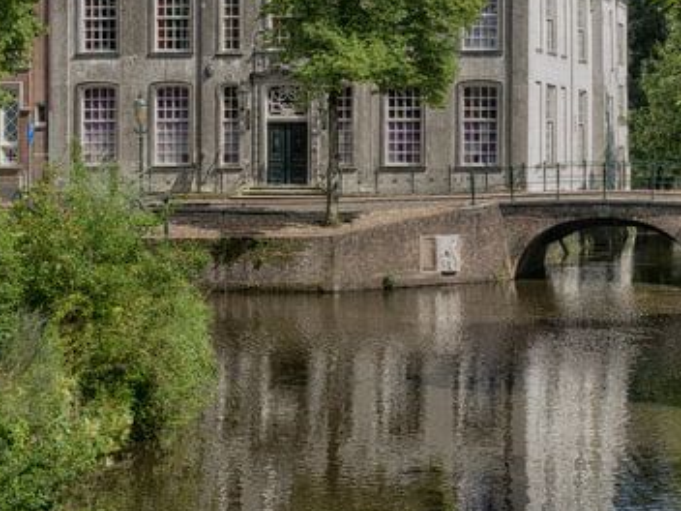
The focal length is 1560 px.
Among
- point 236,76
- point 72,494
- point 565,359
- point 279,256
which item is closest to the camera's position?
point 72,494

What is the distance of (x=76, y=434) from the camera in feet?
51.1

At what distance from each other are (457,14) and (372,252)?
6.05 meters

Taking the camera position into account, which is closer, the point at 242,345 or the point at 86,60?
the point at 242,345

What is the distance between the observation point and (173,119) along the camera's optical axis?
44214 millimetres

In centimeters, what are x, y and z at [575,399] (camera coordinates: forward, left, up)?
(2239, -338, -207)

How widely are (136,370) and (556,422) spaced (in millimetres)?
5877

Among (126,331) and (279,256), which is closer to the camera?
(126,331)

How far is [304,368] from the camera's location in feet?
83.2

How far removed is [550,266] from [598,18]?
35.6ft

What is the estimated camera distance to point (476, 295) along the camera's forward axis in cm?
3535

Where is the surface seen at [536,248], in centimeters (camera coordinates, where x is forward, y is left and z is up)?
(3945, -499, 17)

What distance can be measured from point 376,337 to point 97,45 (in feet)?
62.6

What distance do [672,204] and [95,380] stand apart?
21.5 meters

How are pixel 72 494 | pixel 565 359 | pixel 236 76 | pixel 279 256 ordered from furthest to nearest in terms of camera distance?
1. pixel 236 76
2. pixel 279 256
3. pixel 565 359
4. pixel 72 494

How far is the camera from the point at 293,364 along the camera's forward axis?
1013 inches

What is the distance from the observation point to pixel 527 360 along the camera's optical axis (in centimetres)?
2599

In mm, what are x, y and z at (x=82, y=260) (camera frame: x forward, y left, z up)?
(17817, 2914, -47)

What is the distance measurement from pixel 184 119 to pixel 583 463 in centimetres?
2757

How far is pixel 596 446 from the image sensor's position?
759 inches

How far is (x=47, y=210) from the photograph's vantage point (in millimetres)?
18057

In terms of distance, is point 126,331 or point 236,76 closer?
point 126,331

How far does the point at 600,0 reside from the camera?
49549mm
